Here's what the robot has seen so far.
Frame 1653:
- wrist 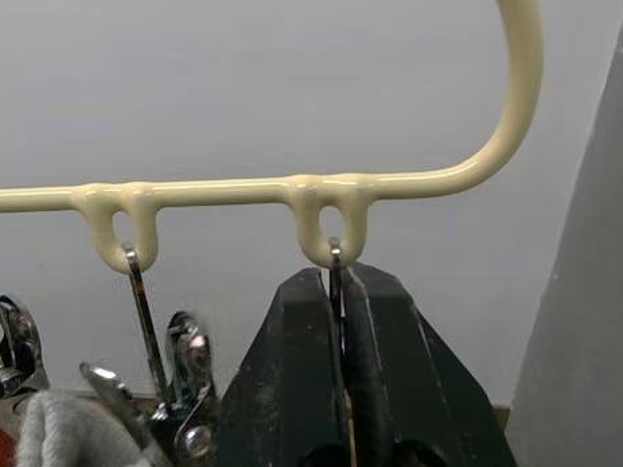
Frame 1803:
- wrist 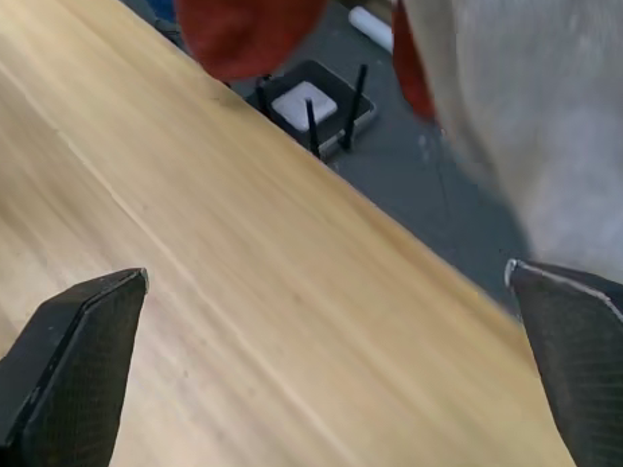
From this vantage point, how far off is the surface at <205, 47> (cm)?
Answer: 31.1
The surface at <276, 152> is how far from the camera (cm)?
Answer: 31.6
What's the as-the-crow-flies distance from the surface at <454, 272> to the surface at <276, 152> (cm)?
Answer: 12.4
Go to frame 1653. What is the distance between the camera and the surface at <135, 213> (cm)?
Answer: 11.1
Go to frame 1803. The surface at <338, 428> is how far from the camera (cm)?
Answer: 23.4
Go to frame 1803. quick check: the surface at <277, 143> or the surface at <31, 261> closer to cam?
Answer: surface at <31, 261>
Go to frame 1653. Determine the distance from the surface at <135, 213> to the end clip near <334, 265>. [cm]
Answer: 4.5
